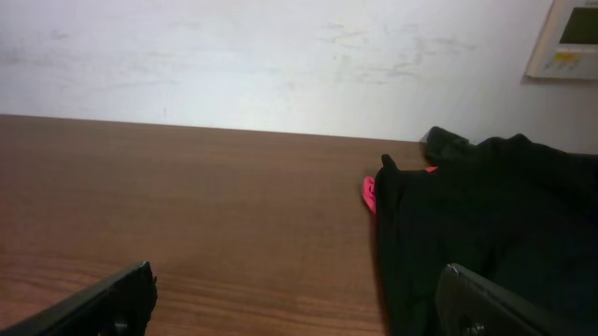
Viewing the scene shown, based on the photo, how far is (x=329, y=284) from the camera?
0.994 ft

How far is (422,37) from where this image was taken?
527mm

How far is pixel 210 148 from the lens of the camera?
56.0 cm

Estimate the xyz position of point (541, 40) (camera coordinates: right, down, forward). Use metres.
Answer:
(0.408, -0.210, 0.500)

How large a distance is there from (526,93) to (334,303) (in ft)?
1.769

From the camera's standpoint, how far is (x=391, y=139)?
0.620 meters

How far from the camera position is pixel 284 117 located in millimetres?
621

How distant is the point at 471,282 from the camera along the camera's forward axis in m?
0.079

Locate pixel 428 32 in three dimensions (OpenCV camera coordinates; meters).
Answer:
(0.229, -0.233, 0.521)

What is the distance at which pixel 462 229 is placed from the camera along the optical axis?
34.1 cm

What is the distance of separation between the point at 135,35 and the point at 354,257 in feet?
1.847

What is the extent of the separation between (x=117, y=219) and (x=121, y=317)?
0.352 m

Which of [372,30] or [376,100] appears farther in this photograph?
[376,100]

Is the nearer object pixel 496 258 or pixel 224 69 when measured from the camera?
pixel 496 258

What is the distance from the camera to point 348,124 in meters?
0.615

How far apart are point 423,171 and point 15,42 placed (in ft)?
2.645

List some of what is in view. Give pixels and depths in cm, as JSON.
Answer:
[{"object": "wall panel", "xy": [570, 38], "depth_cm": 49.0}]

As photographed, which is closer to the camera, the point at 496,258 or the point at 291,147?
the point at 496,258
